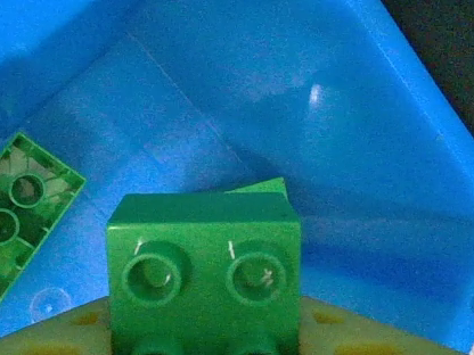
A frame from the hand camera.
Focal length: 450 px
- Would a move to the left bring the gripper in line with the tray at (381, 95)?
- no
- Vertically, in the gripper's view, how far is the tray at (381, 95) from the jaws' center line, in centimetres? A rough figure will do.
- 3cm up
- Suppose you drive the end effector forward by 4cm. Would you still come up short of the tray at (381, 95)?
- yes
